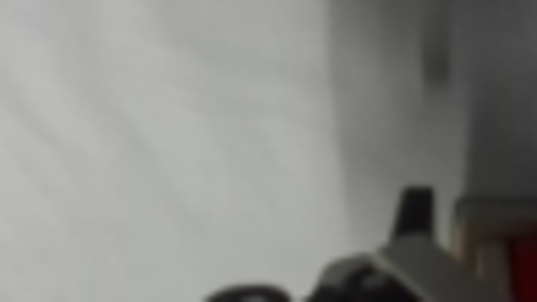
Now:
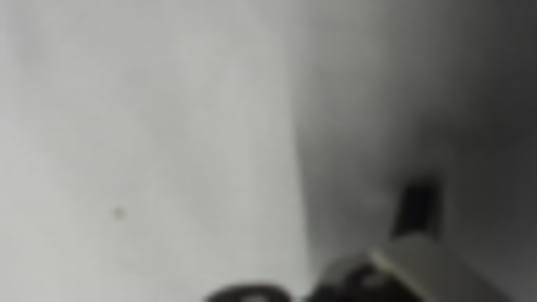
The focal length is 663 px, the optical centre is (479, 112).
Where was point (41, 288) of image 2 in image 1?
out of view
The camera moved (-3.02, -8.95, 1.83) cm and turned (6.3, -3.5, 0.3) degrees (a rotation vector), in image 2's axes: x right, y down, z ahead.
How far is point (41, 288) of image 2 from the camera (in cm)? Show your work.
Same point in image 1: out of view, so can't triangulate
Estimated depth ≈ 16.6 cm
